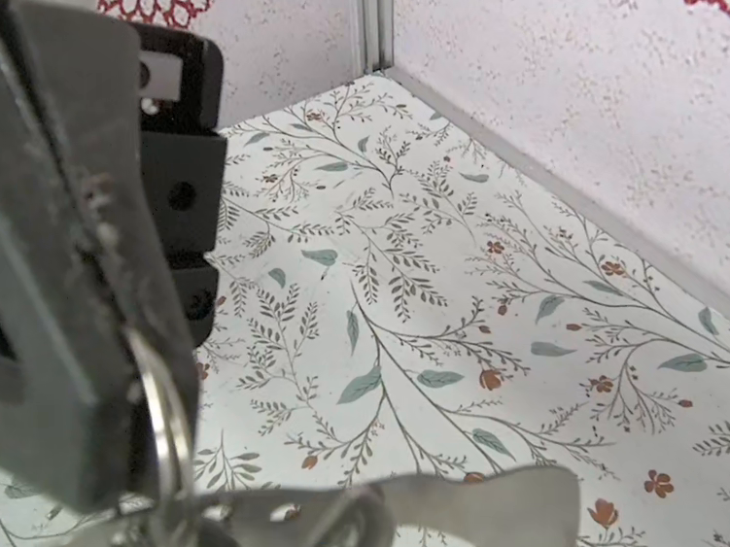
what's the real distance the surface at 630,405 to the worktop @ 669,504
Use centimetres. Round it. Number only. 7
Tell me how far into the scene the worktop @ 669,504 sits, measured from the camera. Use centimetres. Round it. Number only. 37
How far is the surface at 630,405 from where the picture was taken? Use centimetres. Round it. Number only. 42
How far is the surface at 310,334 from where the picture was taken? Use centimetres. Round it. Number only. 48
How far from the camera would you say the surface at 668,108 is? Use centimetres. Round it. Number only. 50
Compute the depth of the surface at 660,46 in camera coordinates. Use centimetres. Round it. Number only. 48
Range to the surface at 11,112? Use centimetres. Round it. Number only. 9
